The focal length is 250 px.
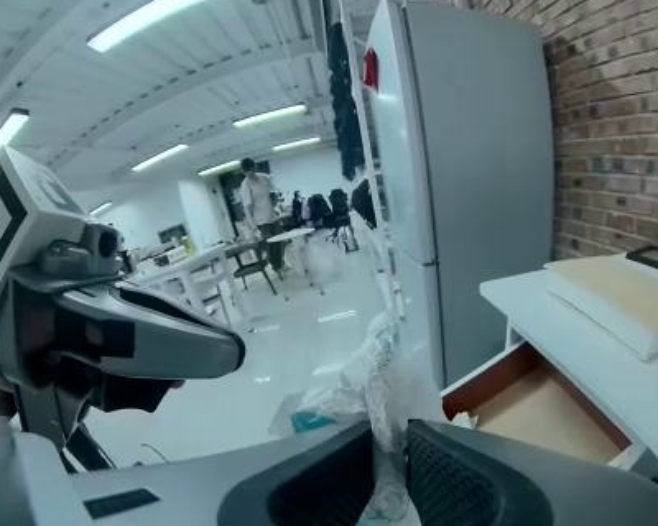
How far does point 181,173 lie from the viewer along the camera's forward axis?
450.6cm

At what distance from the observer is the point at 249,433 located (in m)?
1.086

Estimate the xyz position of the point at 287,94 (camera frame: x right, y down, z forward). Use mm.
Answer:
(-789, -2722, 3849)

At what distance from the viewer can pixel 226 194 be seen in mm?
4631

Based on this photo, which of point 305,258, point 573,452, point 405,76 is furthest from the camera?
point 305,258

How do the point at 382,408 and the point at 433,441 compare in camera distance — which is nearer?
the point at 433,441

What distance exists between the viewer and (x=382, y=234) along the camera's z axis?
4.110ft

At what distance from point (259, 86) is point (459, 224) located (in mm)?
4019

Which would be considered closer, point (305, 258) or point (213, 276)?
point (213, 276)

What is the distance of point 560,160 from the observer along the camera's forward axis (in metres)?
0.656

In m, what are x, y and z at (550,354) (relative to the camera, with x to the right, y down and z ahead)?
(0.256, 0.105, 0.205)

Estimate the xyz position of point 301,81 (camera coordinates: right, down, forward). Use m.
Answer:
(-0.531, -2.724, 3.502)

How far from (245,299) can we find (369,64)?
8.700 ft

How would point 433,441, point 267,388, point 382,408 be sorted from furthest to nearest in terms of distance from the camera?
1. point 267,388
2. point 382,408
3. point 433,441

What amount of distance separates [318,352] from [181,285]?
1023 mm

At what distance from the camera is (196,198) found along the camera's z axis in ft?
15.258

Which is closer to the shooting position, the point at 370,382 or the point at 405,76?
the point at 370,382

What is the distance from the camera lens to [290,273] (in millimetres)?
3526

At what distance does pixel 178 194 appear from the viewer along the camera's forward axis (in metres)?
4.628

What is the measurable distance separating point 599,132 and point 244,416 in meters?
1.946

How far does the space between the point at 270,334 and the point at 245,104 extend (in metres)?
3.798

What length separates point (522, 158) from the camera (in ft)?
2.113

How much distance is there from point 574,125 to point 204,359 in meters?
1.119
